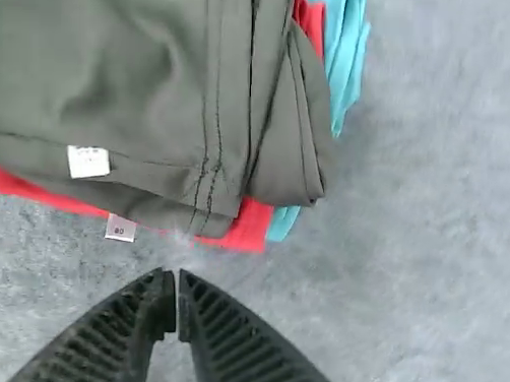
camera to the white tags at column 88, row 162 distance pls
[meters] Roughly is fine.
0.19m
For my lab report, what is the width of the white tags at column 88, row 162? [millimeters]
16mm
